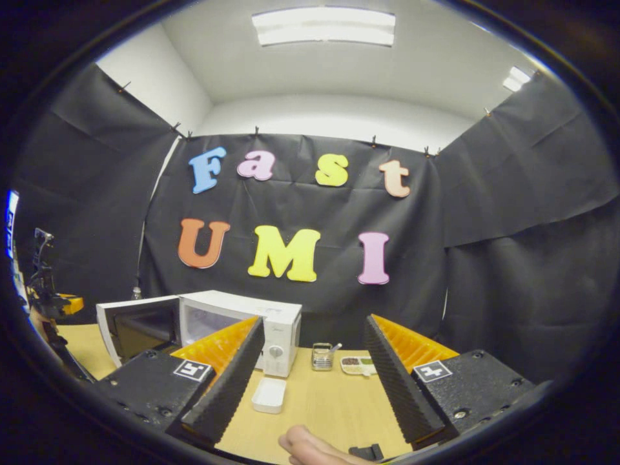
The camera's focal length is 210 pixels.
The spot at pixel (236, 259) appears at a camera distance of 1.060 metres.
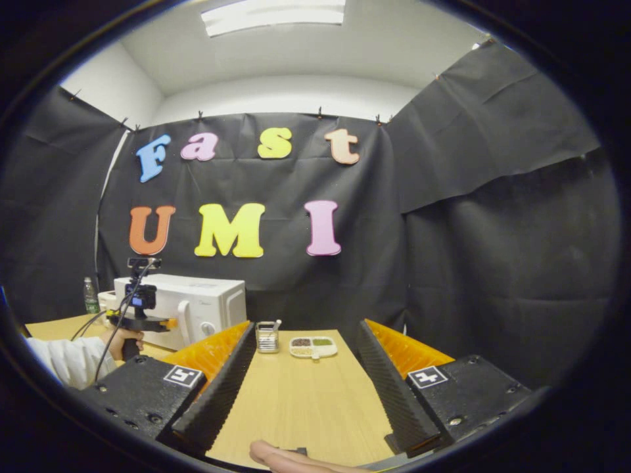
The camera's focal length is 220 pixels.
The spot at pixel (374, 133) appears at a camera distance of 1.130 metres.
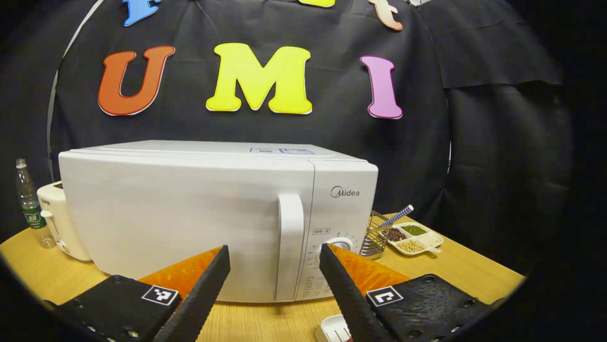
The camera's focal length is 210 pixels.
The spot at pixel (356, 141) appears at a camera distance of 0.674 metres.
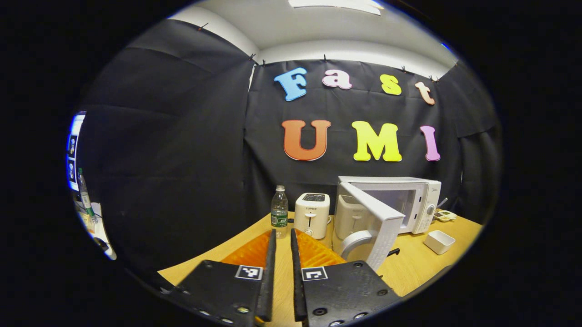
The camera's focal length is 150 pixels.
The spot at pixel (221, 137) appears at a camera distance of 0.748 metres.
